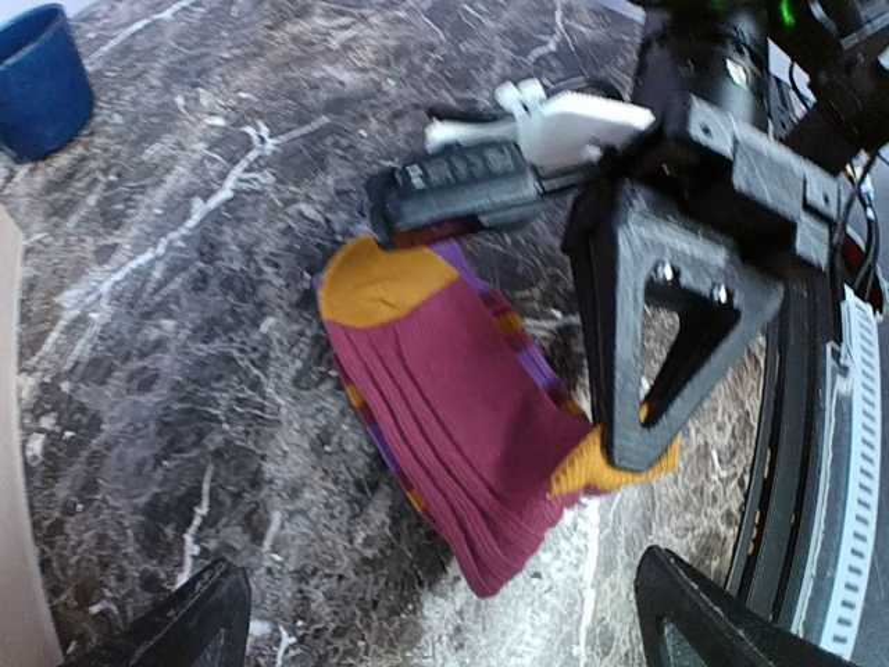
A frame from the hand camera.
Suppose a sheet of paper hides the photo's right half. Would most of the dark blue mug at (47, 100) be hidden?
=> no
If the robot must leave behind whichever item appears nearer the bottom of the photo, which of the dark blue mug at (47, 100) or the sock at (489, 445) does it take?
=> the dark blue mug
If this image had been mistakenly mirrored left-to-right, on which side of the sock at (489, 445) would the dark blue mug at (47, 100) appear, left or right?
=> right
